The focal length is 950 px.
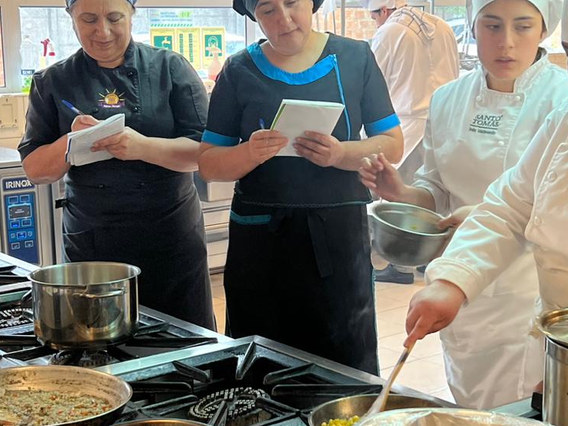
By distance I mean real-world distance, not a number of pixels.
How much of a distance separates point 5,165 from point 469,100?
2269 mm

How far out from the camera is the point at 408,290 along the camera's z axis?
5.71 metres

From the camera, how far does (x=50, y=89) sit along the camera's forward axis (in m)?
2.63

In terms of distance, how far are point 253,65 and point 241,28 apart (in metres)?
3.73

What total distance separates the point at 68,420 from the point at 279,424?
0.32m

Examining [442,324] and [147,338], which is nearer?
[442,324]

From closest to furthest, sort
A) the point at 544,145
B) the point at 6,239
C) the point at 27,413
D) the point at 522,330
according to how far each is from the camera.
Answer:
the point at 27,413 < the point at 544,145 < the point at 522,330 < the point at 6,239

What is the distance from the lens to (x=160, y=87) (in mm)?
2643

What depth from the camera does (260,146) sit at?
7.77 ft

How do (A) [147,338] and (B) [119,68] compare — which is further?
(B) [119,68]

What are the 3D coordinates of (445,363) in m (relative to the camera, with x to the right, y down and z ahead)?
(0.44, 0.41, 2.56)

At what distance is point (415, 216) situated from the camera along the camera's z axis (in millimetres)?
2372

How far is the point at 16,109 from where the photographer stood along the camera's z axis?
495 cm

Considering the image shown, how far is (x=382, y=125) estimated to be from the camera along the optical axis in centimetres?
253

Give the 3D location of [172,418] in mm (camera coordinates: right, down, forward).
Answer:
(-167, 308, 1404)

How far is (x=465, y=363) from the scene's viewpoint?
2.47 metres

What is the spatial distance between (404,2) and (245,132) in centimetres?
328

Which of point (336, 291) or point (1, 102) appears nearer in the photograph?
point (336, 291)

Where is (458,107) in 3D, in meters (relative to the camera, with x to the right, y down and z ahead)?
(0.46, -0.28, 2.52)

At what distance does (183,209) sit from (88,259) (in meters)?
0.30

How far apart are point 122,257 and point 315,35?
0.80m

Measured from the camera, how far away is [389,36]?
5.28 metres

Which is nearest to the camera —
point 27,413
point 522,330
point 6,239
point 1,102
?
point 27,413
